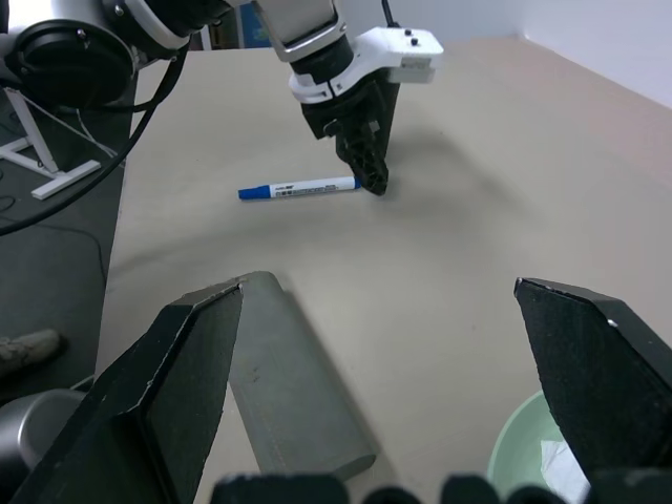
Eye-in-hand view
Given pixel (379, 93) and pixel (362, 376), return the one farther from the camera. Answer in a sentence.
When pixel (379, 93) and pixel (362, 376) are compared by camera distance, the farther is pixel (379, 93).
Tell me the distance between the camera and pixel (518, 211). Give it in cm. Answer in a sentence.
Pixel (518, 211) is at a depth of 42cm.
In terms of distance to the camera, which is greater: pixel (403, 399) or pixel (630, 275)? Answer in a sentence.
Of pixel (403, 399) and pixel (630, 275), the one with the larger depth is pixel (630, 275).
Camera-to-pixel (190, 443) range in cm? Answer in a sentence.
The distance from the camera to pixel (190, 443) comes out to 7cm.
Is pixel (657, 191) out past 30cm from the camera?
Yes
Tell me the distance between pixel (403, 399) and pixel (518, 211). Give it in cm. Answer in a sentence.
Measured in 3D, the distance from pixel (403, 399) to pixel (518, 211) is 25cm.
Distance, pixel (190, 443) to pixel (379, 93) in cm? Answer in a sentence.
Between pixel (190, 443) and pixel (379, 93), the distance is 34cm.
